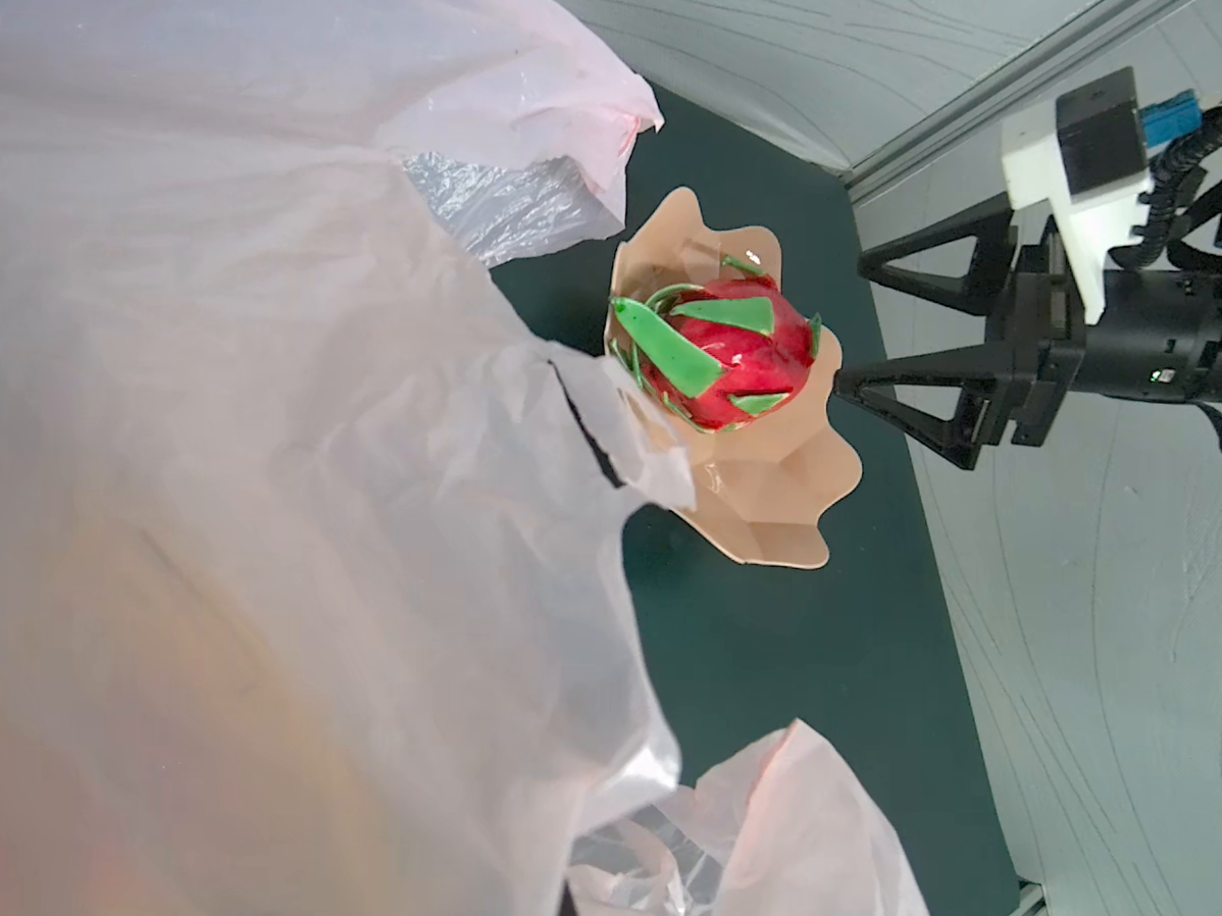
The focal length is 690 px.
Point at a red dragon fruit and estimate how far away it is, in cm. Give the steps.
Pixel: (724, 345)
Edge pixels: (703, 284), (750, 420)
Span in the image = sqrt((750 - 703)**2 + (420 - 284)**2) = 144 px
Physical span ~ 8.9 cm
Depth = focal length * physical span / span in the image = 690 * 8.9 / 144 = 42.6 cm
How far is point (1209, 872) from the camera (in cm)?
57.1
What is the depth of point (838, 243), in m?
0.720
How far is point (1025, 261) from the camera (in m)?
0.344
